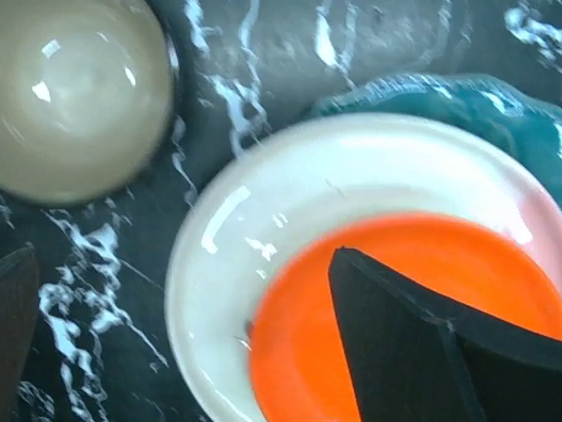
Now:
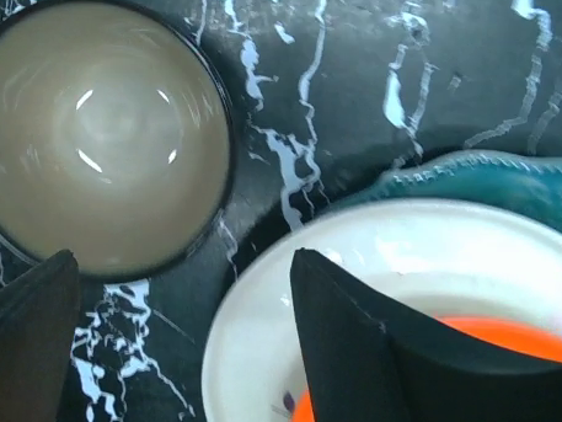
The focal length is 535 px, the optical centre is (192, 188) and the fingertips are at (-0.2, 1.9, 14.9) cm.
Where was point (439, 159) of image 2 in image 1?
[367, 83]
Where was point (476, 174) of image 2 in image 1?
[401, 94]
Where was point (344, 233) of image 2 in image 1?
[286, 156]
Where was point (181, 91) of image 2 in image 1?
[131, 40]
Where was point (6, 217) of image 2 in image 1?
out of view
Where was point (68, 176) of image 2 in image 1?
[32, 124]
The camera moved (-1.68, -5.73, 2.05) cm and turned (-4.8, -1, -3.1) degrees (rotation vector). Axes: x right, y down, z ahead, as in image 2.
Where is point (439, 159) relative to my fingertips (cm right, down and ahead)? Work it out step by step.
Same point in image 1: (367, 83)
Lens distortion: small
With the camera's turn undone = (367, 83) rotated by (4.8, 1, 3.1) degrees = (388, 45)
Parallax in y = 45 - 159 = -114 px
Pixels from centre = 45 - 188 = -143 px
Depth = (focal length * move down - pixels from centre * move ahead) / parallax = (535 * (-5.73) - (-143) * 2.05) / (-114) = (-3065.55 - (-293.15)) / (-114) = -2772.4 / (-114) = 24.3 cm
Right of the camera = (x - centre x) * depth / focal length = (439 - 192) * 24.3 / 535 = 11.2 cm
Down from the camera = (y - centre y) * depth / focal length = (159 - 188) * 24.3 / 535 = -1.3 cm
Offset = (right, down, depth) - fingertips = (11.2, -1.3, 24.3) - (-0.2, 1.9, 14.9) = (11.4, -3.2, 9.4) cm
Is that point where the fingertips would close? no
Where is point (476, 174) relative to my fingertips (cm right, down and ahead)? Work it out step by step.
Same point in image 1: (401, 94)
Lens distortion: small
With the camera's turn undone = (401, 94) rotated by (4.8, 1, 3.1) degrees = (422, 58)
Parallax in y = 58 - 174 = -116 px
Pixels from centre = 58 - 188 = -130 px
Depth = (focal length * move down - pixels from centre * move ahead) / parallax = (535 * (-5.73) - (-130) * 2.05) / (-116) = (-3065.55 - (-266.5)) / (-116) = -2799.05 / (-116) = 24.1 cm
Right of the camera = (x - centre x) * depth / focal length = (476 - 192) * 24.1 / 535 = 12.8 cm
Down from the camera = (y - centre y) * depth / focal length = (174 - 188) * 24.1 / 535 = -0.6 cm
Offset = (right, down, depth) - fingertips = (12.8, -0.6, 24.1) - (-0.2, 1.9, 14.9) = (13.0, -2.5, 9.2) cm
Is that point where the fingertips would close? no
